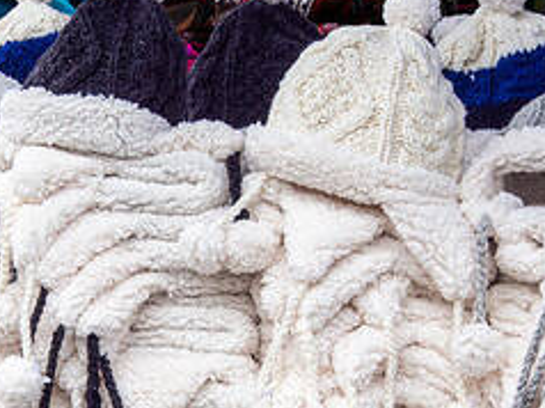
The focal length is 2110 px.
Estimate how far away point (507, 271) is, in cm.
282.2
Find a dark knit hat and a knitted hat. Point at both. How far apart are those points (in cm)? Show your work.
Dark knit hat: at (117, 53), depth ≈ 291.6 cm
Knitted hat: at (250, 46), depth ≈ 306.8 cm
Difference in the image plane ≈ 19.9 cm
Depth difference = 306.8 - 291.6 = 15.2 cm
Straight-line distance = √(difference in the image plane² + depth difference²) = √(19.9² + 15.2²) = 25.0 cm
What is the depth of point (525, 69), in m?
3.572
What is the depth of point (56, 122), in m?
2.884
